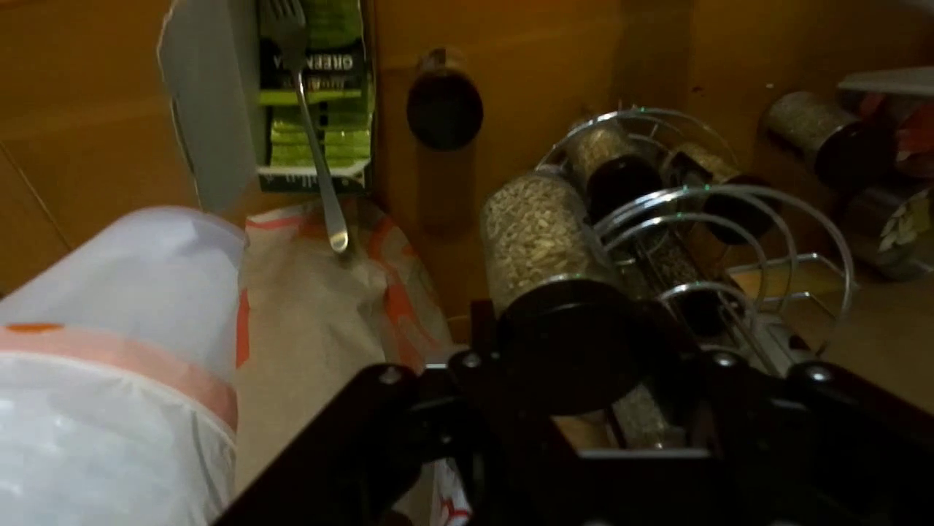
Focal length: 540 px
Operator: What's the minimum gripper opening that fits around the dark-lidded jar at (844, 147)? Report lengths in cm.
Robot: 4.6
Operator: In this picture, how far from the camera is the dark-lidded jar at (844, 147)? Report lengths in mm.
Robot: 339
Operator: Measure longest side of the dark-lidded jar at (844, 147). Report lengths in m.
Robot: 0.092
